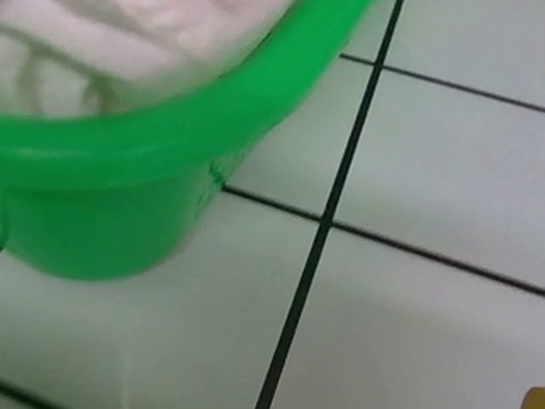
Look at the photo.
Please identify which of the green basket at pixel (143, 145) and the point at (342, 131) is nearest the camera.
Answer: The green basket at pixel (143, 145)
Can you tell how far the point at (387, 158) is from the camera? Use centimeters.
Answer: 27.2 cm
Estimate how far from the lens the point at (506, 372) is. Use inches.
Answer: 8.5 in
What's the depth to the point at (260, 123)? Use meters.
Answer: 0.138 m
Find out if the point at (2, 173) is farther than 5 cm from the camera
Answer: Yep
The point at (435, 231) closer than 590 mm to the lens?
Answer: Yep
